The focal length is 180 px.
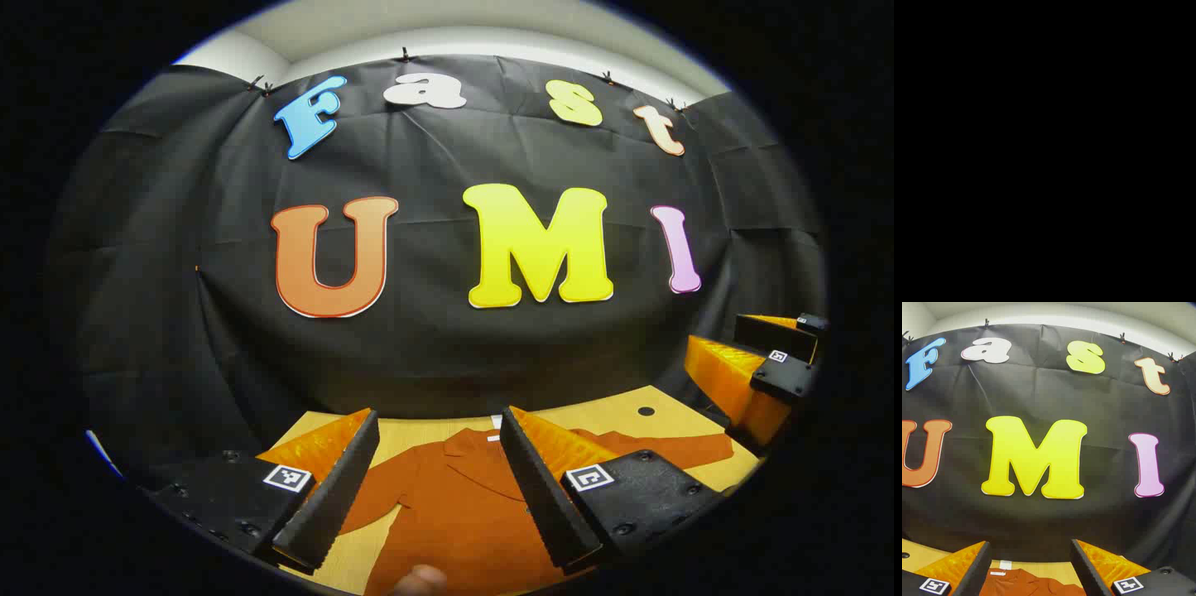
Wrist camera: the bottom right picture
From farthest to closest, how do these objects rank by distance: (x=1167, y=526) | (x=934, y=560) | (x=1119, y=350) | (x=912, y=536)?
(x=1119, y=350) > (x=1167, y=526) > (x=912, y=536) > (x=934, y=560)

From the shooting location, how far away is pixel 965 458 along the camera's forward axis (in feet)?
1.78

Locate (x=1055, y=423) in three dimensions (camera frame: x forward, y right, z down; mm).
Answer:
(621, 25, -108)

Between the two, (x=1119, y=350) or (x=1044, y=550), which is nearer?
(x=1044, y=550)

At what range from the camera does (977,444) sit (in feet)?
1.83

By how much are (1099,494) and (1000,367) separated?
2.314 ft

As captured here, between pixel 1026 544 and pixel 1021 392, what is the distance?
2.157 ft

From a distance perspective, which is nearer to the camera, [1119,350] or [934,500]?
[934,500]

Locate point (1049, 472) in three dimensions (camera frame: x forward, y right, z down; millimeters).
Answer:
(575, 1, 89)

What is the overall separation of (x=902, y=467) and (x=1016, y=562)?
634mm

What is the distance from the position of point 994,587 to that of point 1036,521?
30.8 centimetres

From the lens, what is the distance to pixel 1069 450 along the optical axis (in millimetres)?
600

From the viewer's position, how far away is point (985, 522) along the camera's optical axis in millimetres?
519

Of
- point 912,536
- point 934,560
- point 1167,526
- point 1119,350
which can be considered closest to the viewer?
point 934,560

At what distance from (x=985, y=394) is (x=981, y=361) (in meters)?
0.23

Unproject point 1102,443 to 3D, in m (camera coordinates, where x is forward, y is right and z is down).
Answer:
(0.638, 0.204, -0.027)

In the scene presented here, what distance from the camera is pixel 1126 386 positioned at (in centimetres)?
74.4

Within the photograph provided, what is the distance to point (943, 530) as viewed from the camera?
505 mm

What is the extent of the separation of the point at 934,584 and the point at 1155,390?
105.4cm

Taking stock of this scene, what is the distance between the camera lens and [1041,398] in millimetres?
644

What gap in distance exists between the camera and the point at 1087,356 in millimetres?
745

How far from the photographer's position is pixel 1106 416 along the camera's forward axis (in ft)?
2.22
